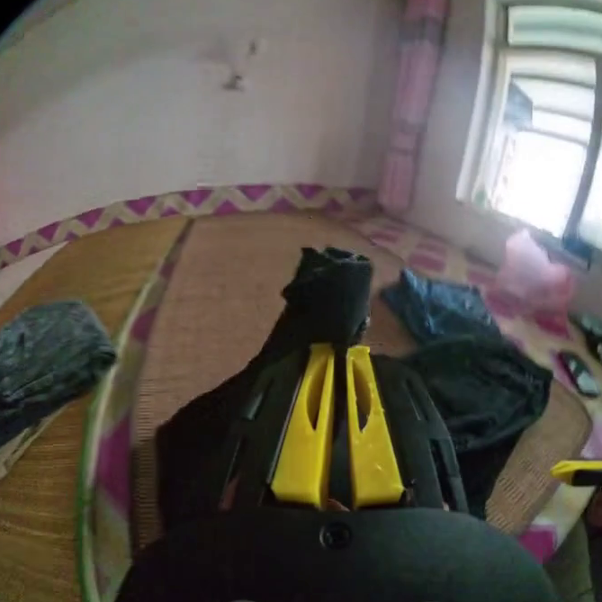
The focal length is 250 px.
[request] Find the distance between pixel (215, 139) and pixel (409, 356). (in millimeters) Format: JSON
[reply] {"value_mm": 1878}
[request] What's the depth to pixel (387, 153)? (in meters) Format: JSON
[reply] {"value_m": 1.73}
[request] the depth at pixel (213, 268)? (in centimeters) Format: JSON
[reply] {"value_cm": 88}
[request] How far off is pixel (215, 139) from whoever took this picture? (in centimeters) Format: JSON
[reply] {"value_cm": 159}
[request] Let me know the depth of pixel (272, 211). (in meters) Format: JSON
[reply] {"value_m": 1.81}
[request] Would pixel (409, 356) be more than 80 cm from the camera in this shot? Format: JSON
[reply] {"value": false}
